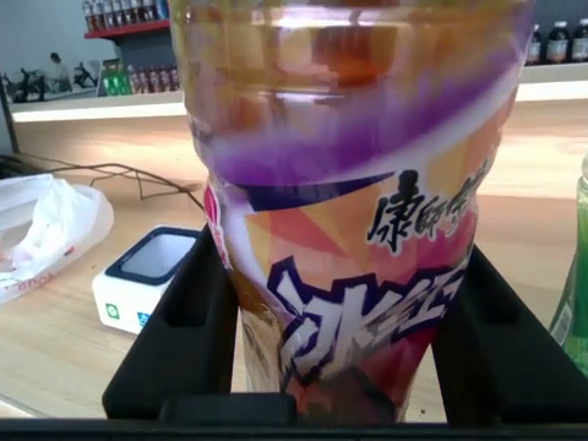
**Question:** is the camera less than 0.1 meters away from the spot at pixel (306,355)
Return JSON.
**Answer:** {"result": true}

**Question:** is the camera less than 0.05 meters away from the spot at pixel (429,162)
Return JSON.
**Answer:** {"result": false}

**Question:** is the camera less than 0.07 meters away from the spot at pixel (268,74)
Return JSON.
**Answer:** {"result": true}

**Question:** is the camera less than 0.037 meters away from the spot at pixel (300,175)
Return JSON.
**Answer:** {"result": false}

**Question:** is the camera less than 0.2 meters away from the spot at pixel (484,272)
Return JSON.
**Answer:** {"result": true}

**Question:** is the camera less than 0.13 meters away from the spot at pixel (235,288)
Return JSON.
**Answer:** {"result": true}

